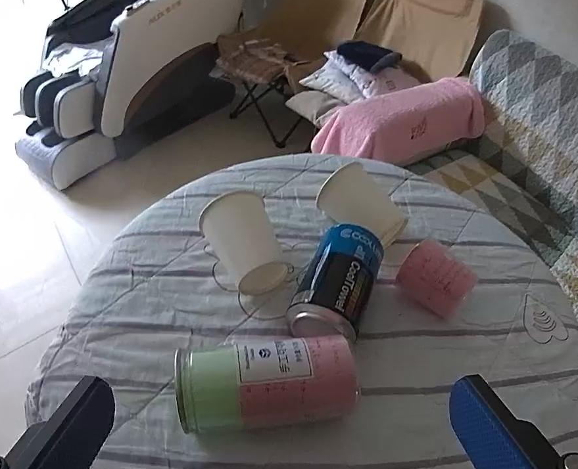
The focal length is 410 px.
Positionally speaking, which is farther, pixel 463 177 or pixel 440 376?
pixel 463 177

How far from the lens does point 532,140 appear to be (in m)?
1.136

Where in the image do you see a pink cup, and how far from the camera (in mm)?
[436, 278], 364 mm

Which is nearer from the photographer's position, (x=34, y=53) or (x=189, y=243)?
(x=189, y=243)

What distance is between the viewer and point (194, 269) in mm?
417

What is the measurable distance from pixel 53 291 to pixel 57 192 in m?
0.591

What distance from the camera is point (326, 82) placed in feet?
4.870

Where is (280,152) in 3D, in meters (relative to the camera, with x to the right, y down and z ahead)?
(-0.039, -0.385, 1.881)

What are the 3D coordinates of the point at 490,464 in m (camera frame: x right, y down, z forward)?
(0.051, 0.056, 0.080)

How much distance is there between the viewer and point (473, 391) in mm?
96

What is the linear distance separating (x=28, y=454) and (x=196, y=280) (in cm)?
34.3

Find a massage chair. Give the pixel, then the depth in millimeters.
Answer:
(137, 54), 1480 millimeters

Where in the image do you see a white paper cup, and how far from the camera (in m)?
[240,244], 0.377 m

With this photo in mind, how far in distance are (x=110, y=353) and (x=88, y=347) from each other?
0.085ft

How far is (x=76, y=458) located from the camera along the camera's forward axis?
7.9 centimetres

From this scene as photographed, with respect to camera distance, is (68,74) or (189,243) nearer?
(189,243)

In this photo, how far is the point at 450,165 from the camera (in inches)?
48.28

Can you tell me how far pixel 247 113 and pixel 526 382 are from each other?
2042 millimetres

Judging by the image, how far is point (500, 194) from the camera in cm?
115.3

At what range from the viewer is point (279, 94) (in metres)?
2.151
